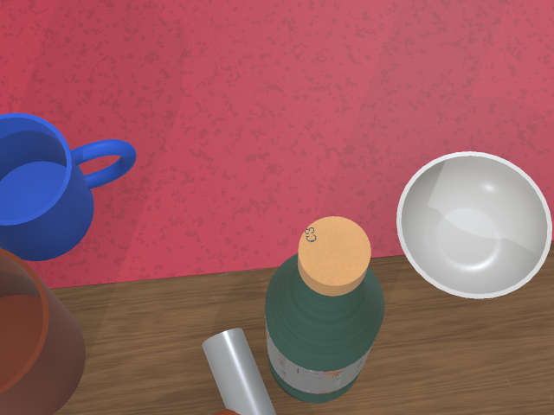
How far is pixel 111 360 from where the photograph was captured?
62.3 centimetres

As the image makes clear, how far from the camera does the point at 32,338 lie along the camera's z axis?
0.622 meters

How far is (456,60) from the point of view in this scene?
69.1 centimetres

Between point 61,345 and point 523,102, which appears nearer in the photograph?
point 61,345

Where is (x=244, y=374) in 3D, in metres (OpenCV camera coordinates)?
(-0.020, 0.101, 0.594)

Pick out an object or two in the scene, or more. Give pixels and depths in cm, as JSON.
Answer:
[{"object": "bottle", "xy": [323, 312], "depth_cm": 44.4}]

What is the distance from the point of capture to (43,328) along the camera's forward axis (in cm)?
52.2

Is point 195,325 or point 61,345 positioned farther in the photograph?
point 195,325

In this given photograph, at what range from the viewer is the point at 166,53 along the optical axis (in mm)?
693

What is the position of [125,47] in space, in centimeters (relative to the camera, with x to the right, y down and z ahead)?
(-10.7, -11.4, 69.5)

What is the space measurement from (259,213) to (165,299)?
0.084 meters

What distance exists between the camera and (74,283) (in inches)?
25.12

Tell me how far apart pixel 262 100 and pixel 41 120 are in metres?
0.160

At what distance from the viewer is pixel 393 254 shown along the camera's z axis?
644 mm

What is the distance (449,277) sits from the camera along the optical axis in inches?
24.81

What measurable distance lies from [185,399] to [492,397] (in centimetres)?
19.2

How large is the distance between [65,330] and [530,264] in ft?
0.947

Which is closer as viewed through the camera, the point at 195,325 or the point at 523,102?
the point at 195,325
